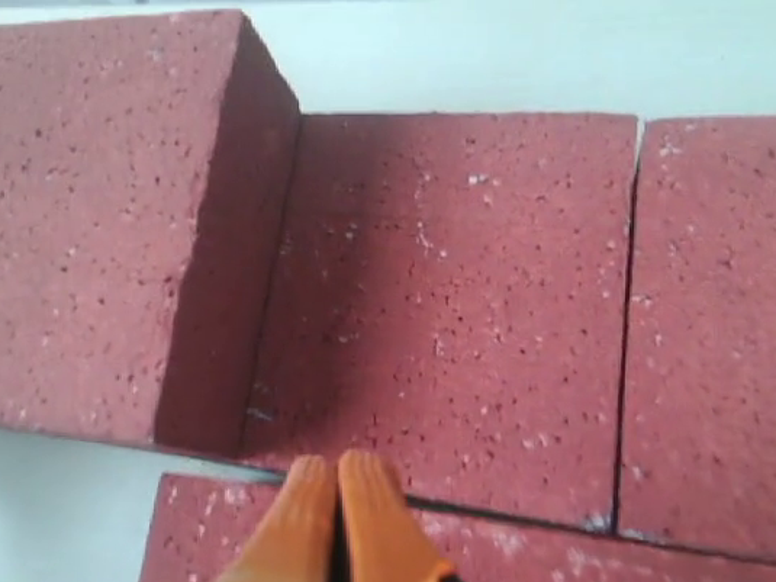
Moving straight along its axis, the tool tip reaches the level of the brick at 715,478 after 0.052 m.
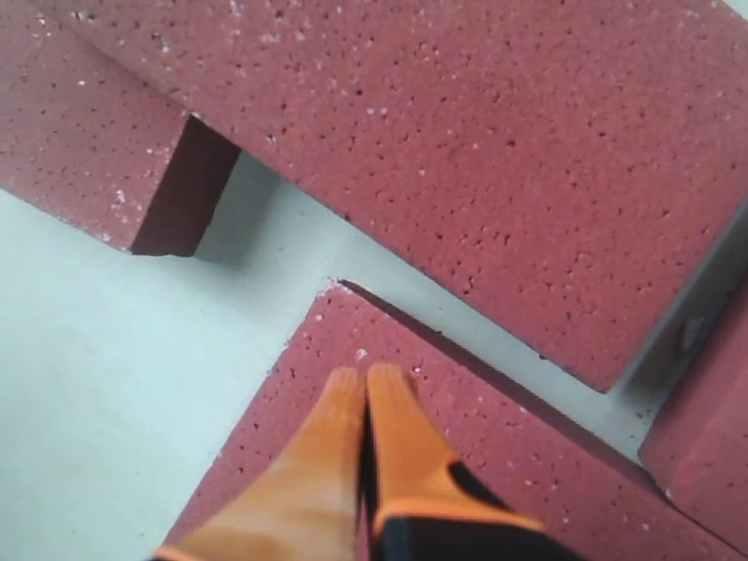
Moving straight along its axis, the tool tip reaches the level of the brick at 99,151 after 0.116 m.
